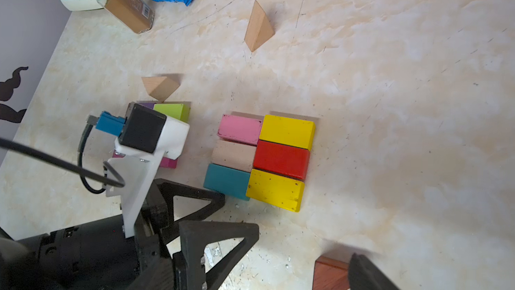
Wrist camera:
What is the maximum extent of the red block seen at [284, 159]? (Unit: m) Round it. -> 0.06
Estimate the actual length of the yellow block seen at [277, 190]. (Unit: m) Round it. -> 0.06
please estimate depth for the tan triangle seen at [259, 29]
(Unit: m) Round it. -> 0.31
